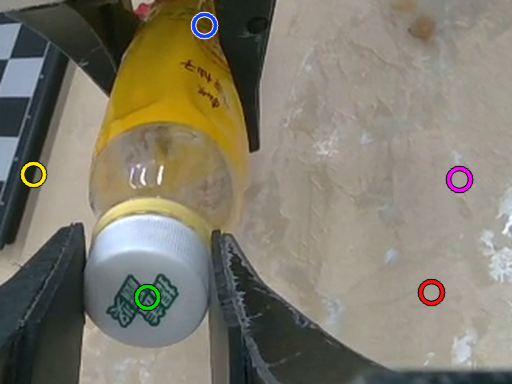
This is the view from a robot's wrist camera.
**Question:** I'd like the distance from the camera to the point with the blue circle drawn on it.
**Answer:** ~22.2 cm

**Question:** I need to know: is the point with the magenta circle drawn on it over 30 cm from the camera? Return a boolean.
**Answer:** true

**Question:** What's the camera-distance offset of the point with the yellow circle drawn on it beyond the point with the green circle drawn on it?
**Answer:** ~31.3 cm

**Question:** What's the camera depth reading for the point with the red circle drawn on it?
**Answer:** ~35.1 cm

